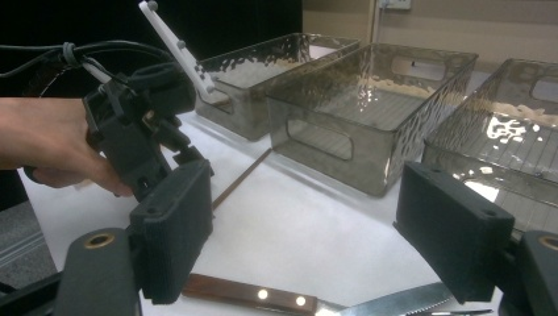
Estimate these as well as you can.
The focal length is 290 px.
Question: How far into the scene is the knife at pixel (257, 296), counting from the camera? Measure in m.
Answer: The estimated depth of the knife at pixel (257, 296) from the camera is 0.200 metres.

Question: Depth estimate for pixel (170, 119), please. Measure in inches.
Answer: From the lens, pixel (170, 119) is about 10.2 inches away.

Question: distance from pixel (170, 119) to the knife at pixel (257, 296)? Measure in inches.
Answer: Pixel (170, 119) and the knife at pixel (257, 296) sit about 6.6 inches from each other.

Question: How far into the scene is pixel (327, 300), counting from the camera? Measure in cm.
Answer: Pixel (327, 300) sits 20.4 centimetres from the camera.

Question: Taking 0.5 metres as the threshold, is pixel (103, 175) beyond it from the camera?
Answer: No.

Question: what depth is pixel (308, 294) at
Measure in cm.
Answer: Relative to the camera, pixel (308, 294) sits at a depth of 20.8 centimetres.

